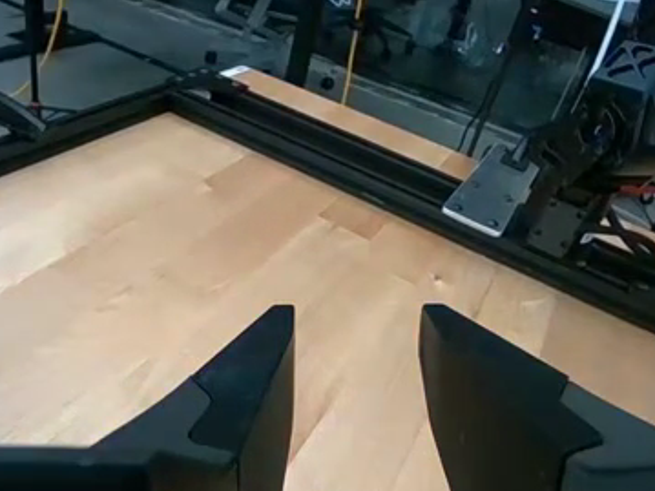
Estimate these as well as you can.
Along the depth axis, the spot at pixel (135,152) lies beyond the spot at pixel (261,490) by 41.5 centimeters.
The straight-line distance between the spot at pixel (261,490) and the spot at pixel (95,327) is 28.0 centimeters.
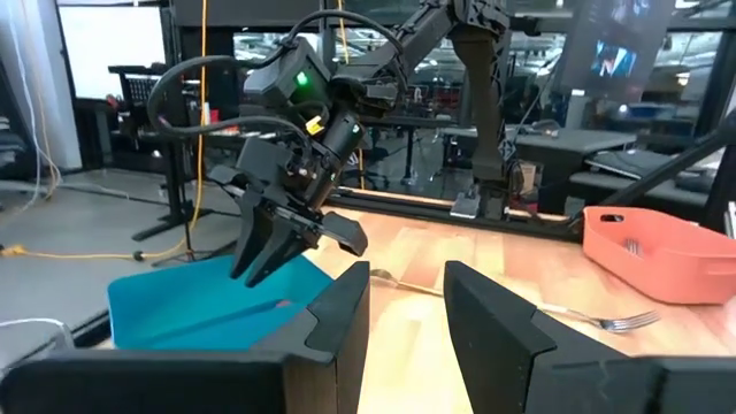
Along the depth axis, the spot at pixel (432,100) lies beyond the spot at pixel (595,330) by 302.4 centimeters.
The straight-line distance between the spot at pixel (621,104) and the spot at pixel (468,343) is 138.8 centimeters.
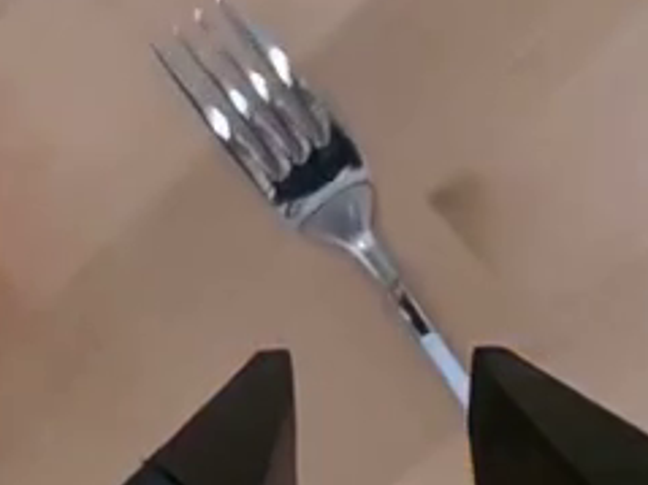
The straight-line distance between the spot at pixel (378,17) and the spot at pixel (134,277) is 9.2 centimeters.
